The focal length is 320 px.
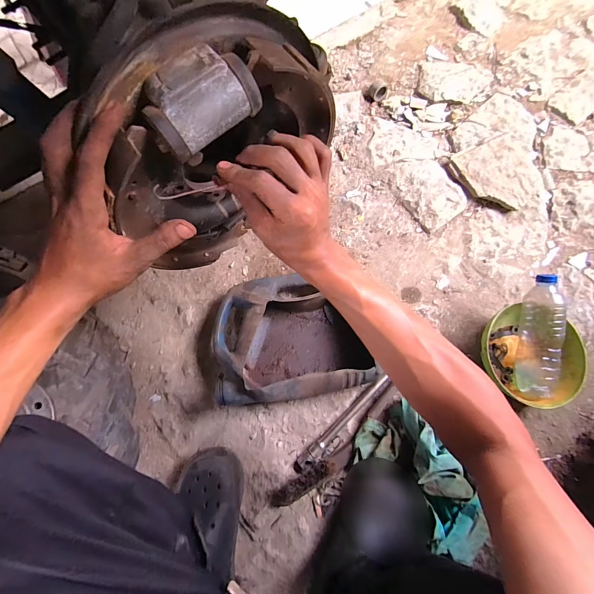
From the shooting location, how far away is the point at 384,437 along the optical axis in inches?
23.07

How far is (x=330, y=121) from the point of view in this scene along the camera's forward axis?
1.137ft

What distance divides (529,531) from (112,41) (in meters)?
0.42

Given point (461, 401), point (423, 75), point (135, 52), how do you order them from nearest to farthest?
point (135, 52)
point (461, 401)
point (423, 75)

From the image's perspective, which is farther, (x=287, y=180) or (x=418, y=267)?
(x=418, y=267)

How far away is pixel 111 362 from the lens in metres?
0.57

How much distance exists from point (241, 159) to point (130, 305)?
0.56m

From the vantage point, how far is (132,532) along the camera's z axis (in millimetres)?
331

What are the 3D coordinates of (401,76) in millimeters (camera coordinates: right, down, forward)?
(287, -603, 839)

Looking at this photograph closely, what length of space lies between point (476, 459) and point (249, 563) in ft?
1.67

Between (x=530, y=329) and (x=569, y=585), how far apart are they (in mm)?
512

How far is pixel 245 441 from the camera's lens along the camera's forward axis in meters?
0.63

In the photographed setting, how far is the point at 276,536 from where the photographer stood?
582 millimetres

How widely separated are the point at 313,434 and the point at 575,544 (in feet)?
1.54

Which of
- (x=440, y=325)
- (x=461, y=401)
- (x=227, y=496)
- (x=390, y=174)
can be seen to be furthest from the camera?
(x=390, y=174)

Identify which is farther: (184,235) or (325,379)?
(325,379)

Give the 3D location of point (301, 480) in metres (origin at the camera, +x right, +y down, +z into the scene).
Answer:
(0.010, 0.318, 0.566)

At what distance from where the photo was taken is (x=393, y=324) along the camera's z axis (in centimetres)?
30.6

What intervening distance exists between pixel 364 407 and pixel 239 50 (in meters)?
0.59

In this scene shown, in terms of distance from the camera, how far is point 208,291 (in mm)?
708

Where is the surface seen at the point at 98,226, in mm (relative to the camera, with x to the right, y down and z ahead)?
(-150, -54, 251)

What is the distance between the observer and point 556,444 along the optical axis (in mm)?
594

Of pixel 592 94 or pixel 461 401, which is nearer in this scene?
pixel 461 401
